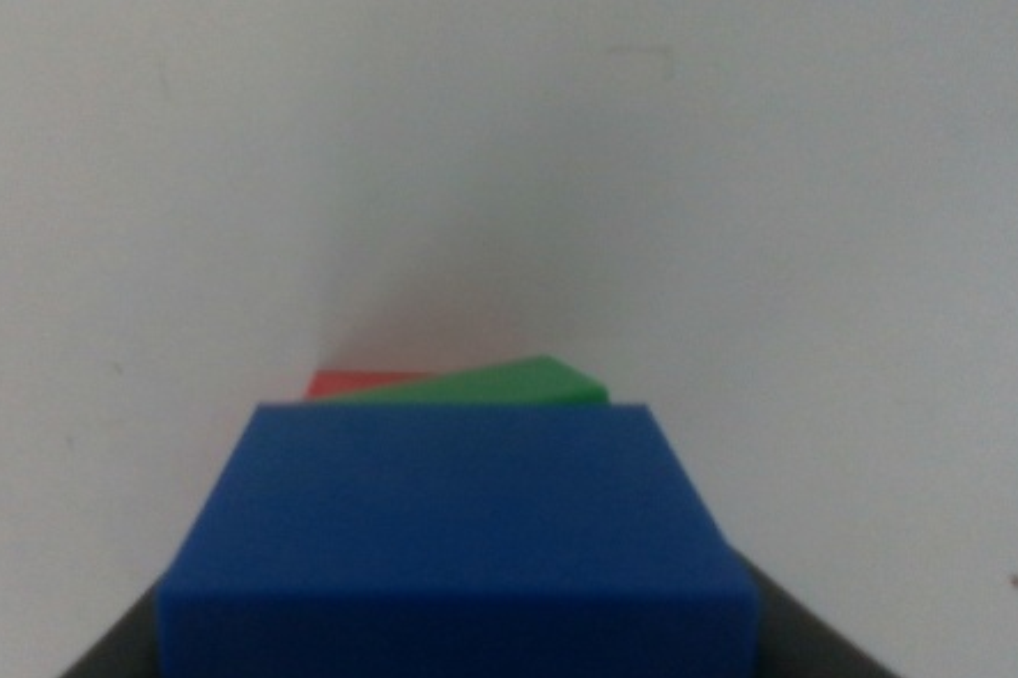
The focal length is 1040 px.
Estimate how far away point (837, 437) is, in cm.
25.2
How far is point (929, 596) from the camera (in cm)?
25.6
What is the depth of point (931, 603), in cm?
25.6
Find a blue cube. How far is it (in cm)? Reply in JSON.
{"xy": [456, 591], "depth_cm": 10.0}
